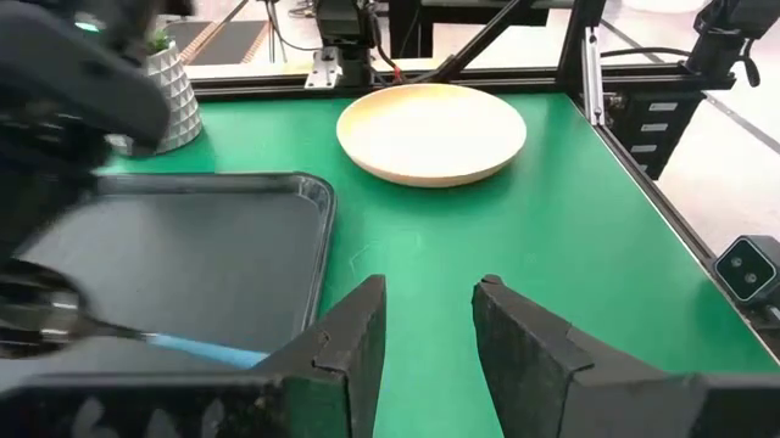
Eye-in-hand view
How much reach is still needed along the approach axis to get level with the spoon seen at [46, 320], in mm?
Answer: 66 millimetres along the approach axis.
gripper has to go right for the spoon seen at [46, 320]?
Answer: no
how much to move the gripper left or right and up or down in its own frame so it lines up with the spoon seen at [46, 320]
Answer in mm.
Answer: It's 180 millimetres to the left and 54 millimetres down.
